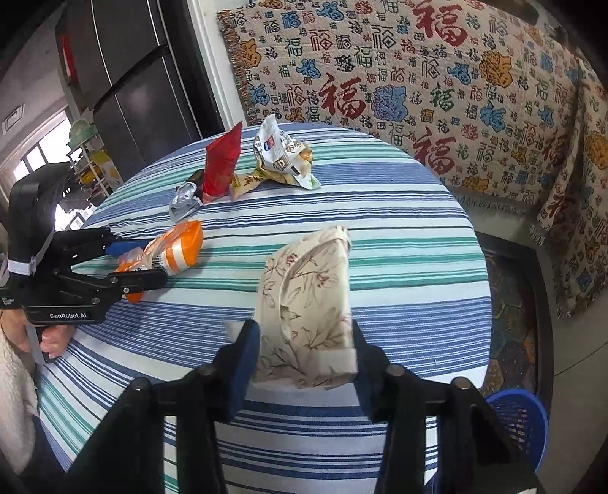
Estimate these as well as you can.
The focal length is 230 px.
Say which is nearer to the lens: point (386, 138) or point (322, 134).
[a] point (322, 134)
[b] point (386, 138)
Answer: [a]
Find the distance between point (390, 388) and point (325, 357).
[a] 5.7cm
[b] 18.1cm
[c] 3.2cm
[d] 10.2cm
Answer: [c]
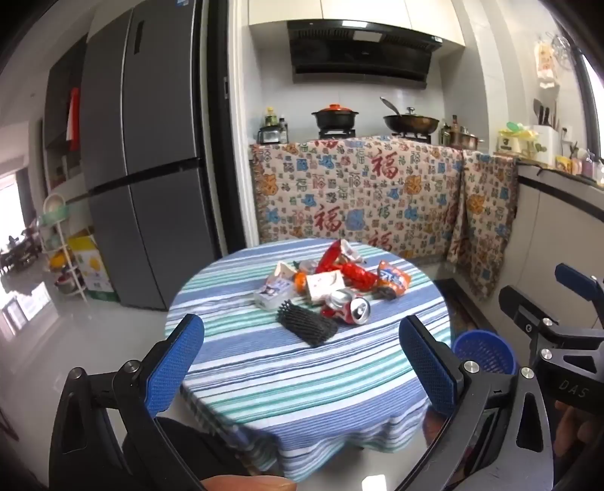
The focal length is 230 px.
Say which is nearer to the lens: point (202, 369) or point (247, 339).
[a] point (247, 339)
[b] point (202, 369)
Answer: [b]
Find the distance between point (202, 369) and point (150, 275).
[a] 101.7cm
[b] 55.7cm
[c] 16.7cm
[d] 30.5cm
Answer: [a]
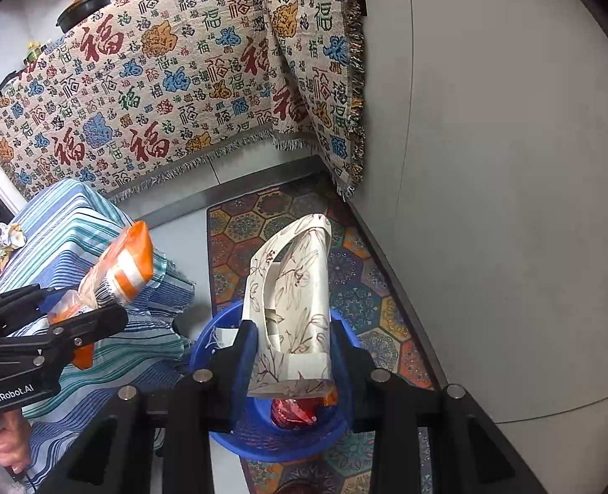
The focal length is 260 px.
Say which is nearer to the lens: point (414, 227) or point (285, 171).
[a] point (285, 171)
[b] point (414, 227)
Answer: [b]
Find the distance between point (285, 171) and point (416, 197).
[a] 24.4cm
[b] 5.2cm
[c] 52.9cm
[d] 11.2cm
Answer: [c]
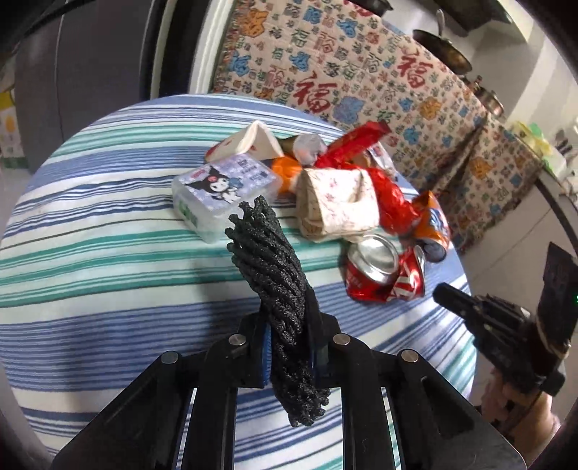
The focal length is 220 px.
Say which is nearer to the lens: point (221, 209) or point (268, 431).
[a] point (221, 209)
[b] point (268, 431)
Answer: [b]
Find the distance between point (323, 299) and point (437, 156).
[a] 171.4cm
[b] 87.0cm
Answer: [b]
